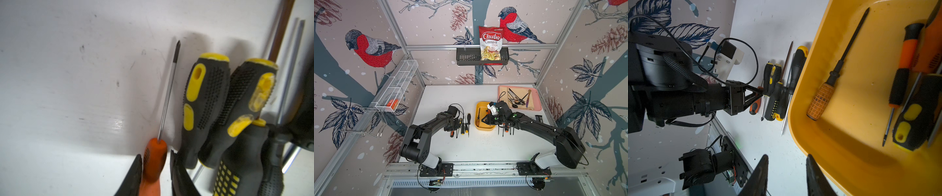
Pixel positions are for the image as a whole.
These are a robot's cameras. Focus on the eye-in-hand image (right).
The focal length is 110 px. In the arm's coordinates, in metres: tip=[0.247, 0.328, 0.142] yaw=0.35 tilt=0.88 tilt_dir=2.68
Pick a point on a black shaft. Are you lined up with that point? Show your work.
Black shaft: at (851, 41)
Going straight down, the gripper lands at: (831, 137)
Offset right in the picture ≈ 0.041 m
Offset up in the picture ≈ 0.146 m
Picture right, in the arm's axes = (cos(yaw), sin(yaw)) = (cos(0.35), sin(0.35)) = (0.939, 0.343)
Picture up, in the arm's axes = (-sin(yaw), cos(yaw)) = (-0.343, 0.939)
Move = offset right · picture right + offset up · picture up = 0.041 · (0.939, 0.343) + 0.146 · (-0.343, 0.939) = (-0.012, 0.151) m
New position = tip + move = (0.247, 0.328) + (-0.012, 0.151) = (0.235, 0.479) m
Length of the move = √((-0.012)² + 0.151²) = 0.151 m
Lined up (within 0.02 m)? 0.151 ≥ 0.02, so no
